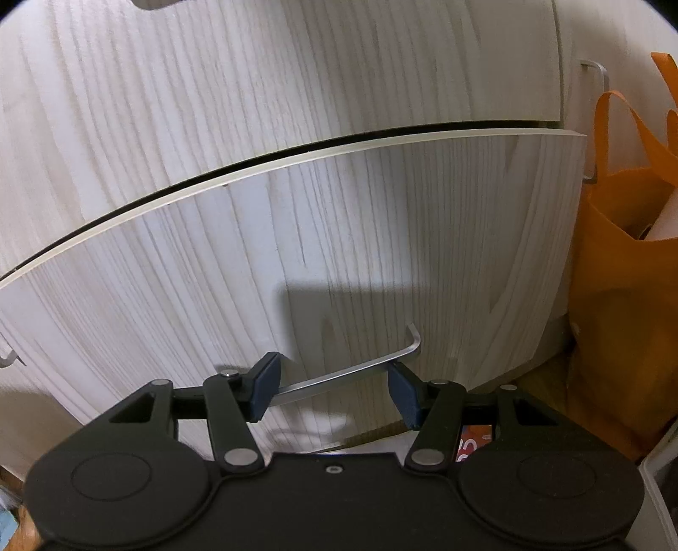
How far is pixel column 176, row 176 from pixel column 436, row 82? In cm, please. Roughly 13 centimeters
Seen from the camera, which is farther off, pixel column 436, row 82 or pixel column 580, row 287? Pixel column 580, row 287
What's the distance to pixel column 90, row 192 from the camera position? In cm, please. Roughly 11 centimeters
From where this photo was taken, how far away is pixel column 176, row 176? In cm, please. Roughly 12 centimeters
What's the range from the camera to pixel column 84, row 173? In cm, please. Roughly 10 centimeters
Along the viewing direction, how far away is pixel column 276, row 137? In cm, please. Roughly 12 centimeters
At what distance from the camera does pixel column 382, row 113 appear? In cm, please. Roughly 12 centimeters
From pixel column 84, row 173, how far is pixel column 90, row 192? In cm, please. Roughly 1 centimeter
